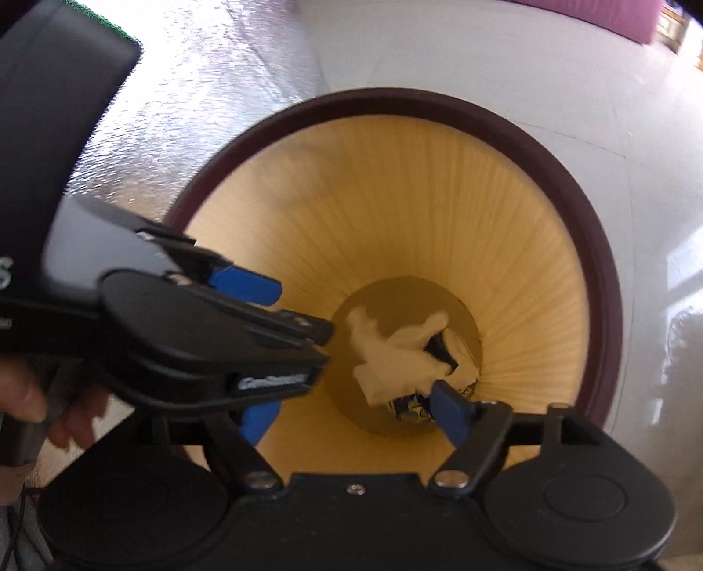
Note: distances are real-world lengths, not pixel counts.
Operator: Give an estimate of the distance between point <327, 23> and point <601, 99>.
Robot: It's about 111.2 centimeters.
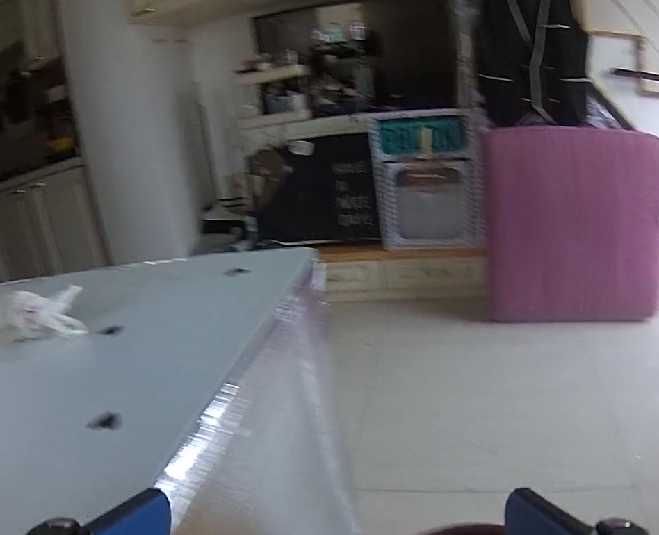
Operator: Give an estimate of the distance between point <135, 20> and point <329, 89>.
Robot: It's about 93.5 centimeters.
